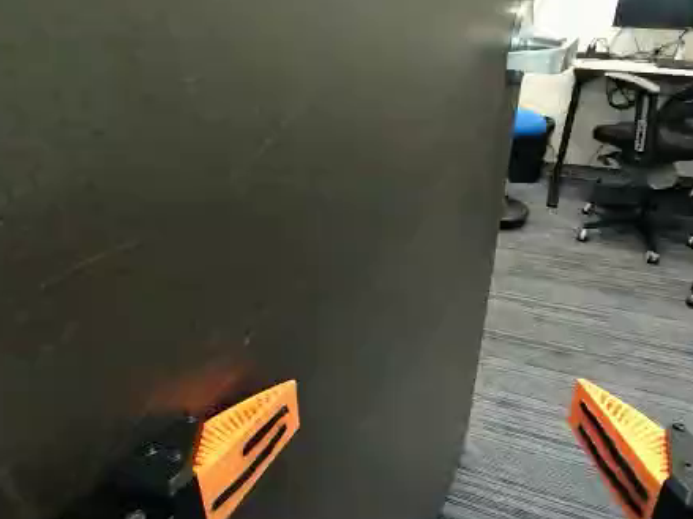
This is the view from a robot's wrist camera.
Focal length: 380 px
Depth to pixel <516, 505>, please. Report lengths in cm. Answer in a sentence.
From the viewpoint of this photo, pixel <516, 505> is 83.5 cm away.

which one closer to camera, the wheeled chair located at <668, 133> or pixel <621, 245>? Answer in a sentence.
Of pixel <621, 245> and the wheeled chair located at <668, 133>, the one nearer the lens is the wheeled chair located at <668, 133>.

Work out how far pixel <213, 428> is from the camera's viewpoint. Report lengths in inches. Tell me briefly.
Measured from the camera, pixel <213, 428> is 5.7 in away.

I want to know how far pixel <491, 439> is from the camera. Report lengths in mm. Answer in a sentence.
Seen from the camera, pixel <491, 439> lies at a depth of 1001 mm.

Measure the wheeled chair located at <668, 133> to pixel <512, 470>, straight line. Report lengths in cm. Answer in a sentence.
The estimated distance from pixel <512, 470> to the wheeled chair located at <668, 133> is 162.0 cm.

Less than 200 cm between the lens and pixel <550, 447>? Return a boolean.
True

